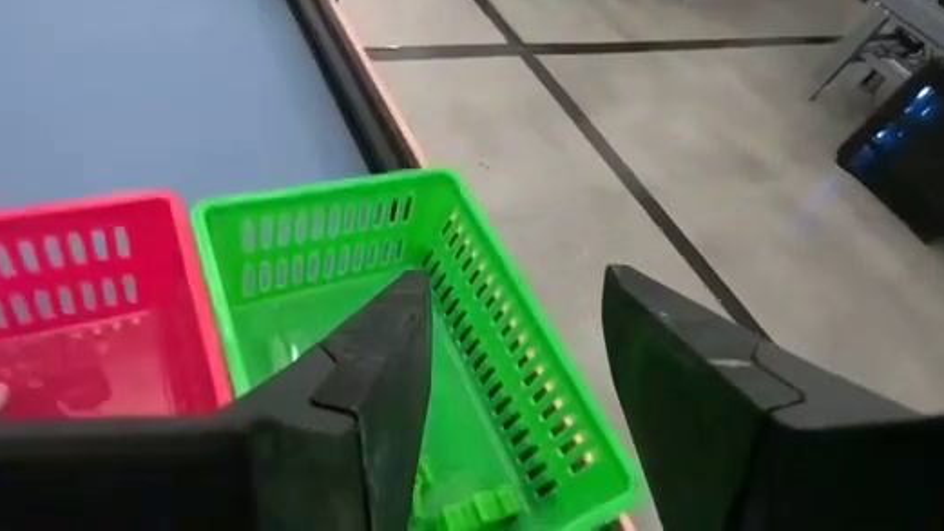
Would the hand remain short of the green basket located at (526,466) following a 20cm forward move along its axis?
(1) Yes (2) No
(2) No
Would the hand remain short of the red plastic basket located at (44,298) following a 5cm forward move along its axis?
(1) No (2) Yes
(2) Yes
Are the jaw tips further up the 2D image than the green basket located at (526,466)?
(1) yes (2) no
(1) yes
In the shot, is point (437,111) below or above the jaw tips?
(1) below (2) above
(2) above
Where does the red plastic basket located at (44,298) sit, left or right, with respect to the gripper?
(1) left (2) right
(1) left
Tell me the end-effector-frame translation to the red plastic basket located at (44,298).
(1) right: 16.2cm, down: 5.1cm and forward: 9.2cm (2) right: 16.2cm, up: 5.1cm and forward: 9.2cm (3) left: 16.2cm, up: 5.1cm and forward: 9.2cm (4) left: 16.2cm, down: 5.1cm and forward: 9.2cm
(4) left: 16.2cm, down: 5.1cm and forward: 9.2cm
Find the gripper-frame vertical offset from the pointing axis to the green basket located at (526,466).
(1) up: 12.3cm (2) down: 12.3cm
(2) down: 12.3cm
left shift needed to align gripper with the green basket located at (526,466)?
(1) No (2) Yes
(1) No
